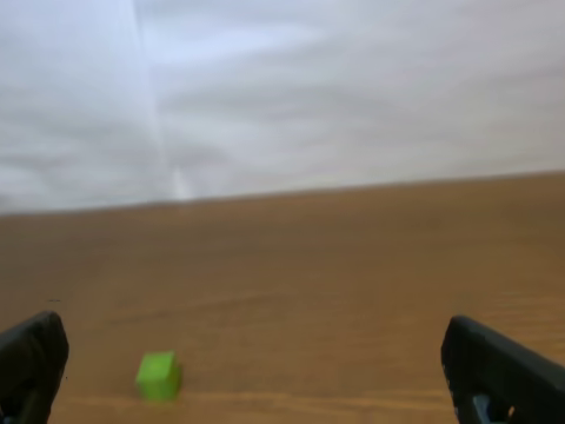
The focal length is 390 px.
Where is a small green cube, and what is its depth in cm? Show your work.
Position in the image: (158, 376)
Opposite edges: (156, 352), (159, 400)
Apparent size = sqrt((159 - 156)^2 + (400 - 352)^2) = 48 px
Physical size ≈ 4.0 cm
Depth = focal length * physical size / apparent size = 390 * 4.0 / 48 = 32.5 cm
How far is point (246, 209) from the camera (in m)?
0.66
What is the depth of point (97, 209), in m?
0.69
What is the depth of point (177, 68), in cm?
57.0
